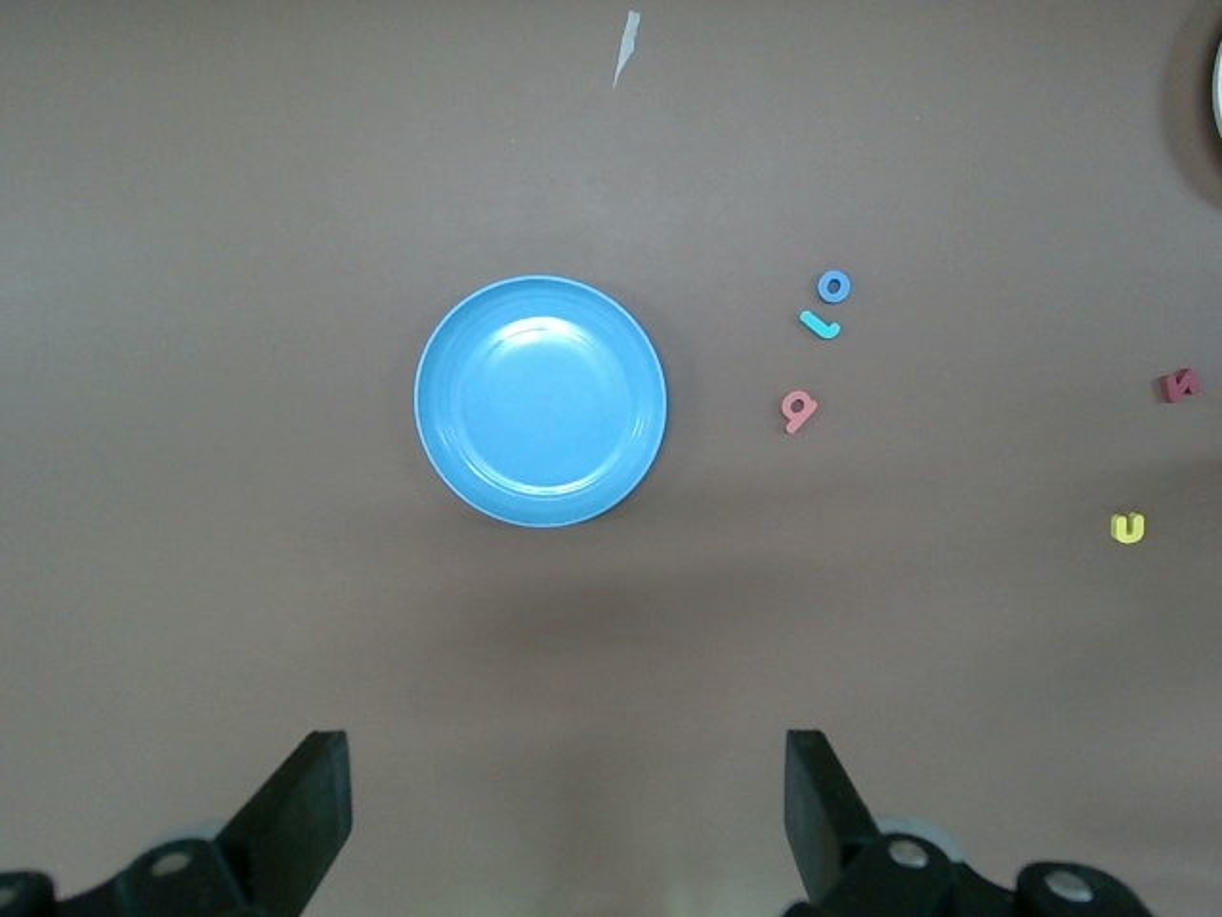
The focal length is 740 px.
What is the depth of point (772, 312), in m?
0.590
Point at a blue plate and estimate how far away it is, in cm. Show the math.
Position in the image: (543, 402)
Edge pixels: (415, 402), (667, 402)
Apparent size = 667 - 415 = 252 px
Actual size ≈ 19.8 cm
Distance = focal length · actual size / apparent size = 740 · 19.8 / 252 = 58.1 cm
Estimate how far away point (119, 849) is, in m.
0.678
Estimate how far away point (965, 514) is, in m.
0.619
